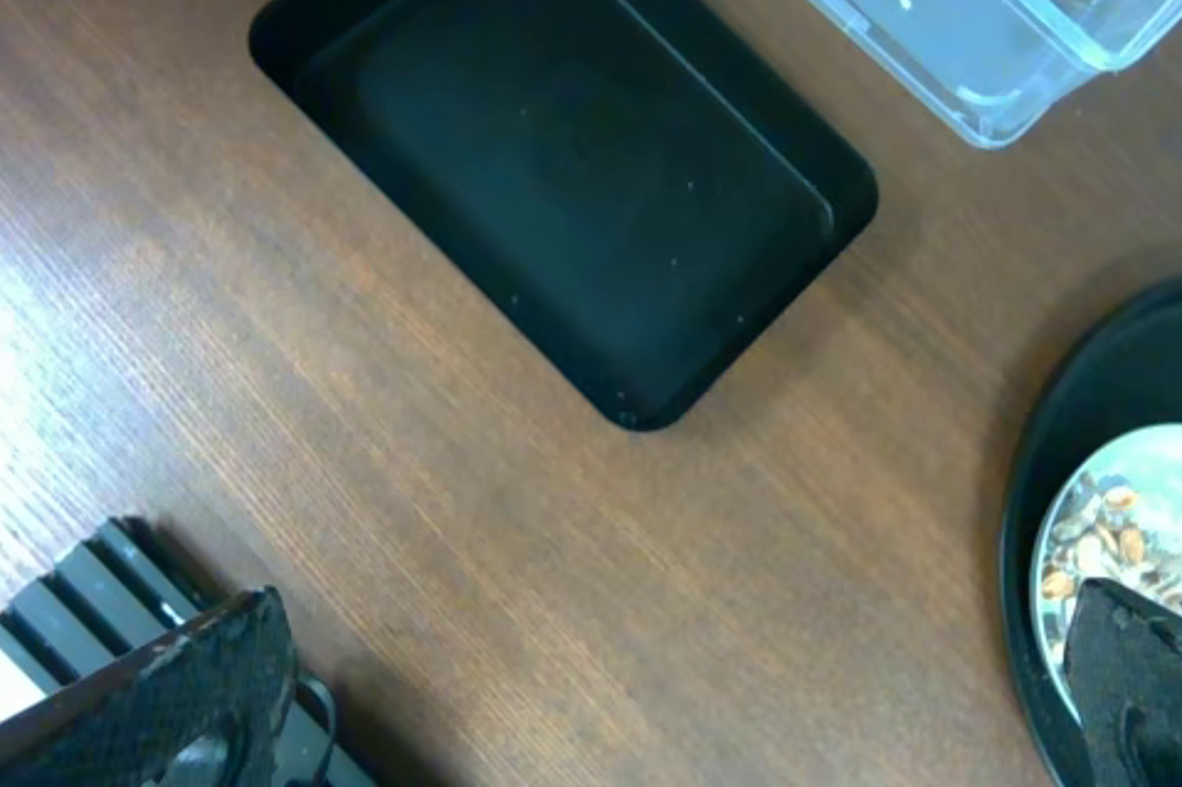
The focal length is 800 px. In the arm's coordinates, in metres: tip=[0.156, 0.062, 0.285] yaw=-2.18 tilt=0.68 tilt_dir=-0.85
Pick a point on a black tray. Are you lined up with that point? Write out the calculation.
Black tray: at (632, 186)
Where the gripper would land if lowered straight down: (566, 539)
Error right in the image ≈ 0.028 m
Error up in the image ≈ 0.180 m
Image right, in the arm's axes = (cos(yaw), sin(yaw)) = (cos(-2.18), sin(-2.18)) = (-0.572, -0.820)
Image up, in the arm's axes = (-sin(yaw), cos(yaw)) = (0.820, -0.572)
Move = error right × image right + error up × image up = 0.028 × (-0.572, -0.820) + 0.180 × (0.820, -0.572) = (0.132, -0.126) m
Goal = tip + move = (0.156, 0.062) + (0.132, -0.126) = (0.288, -0.064) m
Length of the move = √(0.132² + (-0.126)²) = 0.182 m
Lined up (within 0.02 m)? 0.182 ≥ 0.02, so no
